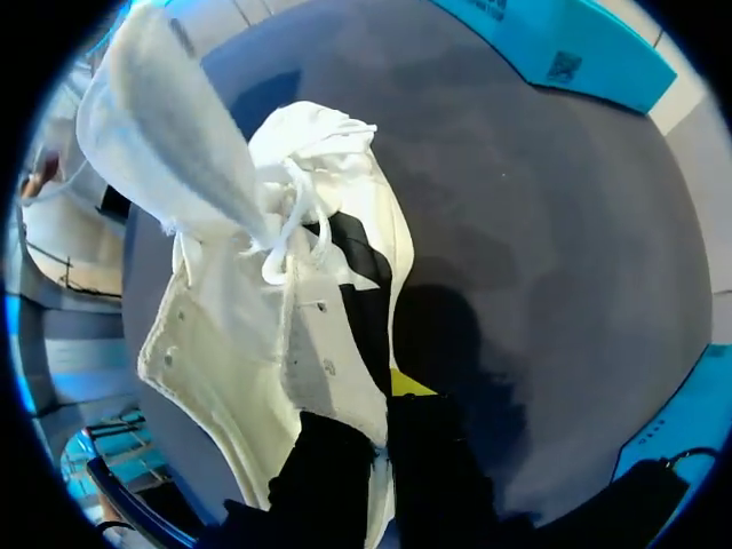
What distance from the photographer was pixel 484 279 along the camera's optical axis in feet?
0.498

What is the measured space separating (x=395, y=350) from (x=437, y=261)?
6.6 cm

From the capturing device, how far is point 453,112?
168 millimetres

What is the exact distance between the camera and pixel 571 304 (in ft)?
0.457

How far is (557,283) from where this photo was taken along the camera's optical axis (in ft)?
0.469

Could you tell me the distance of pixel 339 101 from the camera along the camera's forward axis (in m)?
0.185

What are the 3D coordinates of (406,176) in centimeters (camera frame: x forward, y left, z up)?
(16.7, -1.8, 7.8)

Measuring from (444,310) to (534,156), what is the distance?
0.503 ft

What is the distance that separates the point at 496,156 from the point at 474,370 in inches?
6.43

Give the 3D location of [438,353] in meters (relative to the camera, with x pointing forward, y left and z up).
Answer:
(0.152, -0.037, -0.048)

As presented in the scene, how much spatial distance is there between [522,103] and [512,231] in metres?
0.149

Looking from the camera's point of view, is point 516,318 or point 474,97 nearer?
point 516,318

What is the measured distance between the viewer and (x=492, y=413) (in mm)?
141

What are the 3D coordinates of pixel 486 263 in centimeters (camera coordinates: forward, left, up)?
(15.3, -7.1, 1.2)

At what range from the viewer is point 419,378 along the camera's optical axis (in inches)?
5.98

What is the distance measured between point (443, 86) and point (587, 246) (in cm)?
19.6

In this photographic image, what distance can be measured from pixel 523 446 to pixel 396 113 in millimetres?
297

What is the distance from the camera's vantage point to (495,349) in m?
0.146

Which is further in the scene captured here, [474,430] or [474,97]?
[474,97]

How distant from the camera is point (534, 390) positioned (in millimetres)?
137
